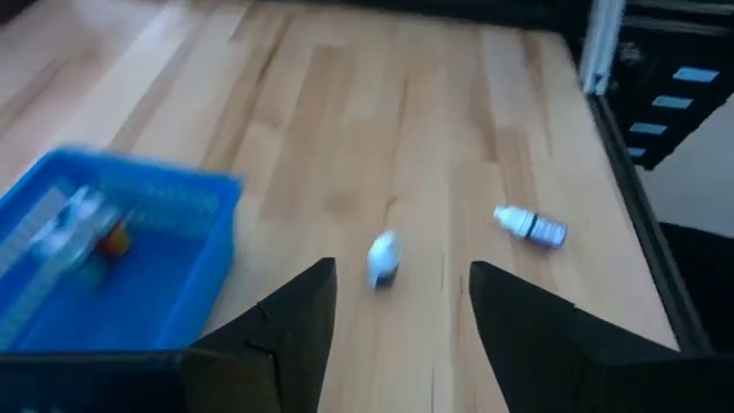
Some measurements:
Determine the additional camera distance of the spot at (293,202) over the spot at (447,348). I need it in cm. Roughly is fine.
roughly 5 centimeters
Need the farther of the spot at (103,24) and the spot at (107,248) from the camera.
the spot at (103,24)
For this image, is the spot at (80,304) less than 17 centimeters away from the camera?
no
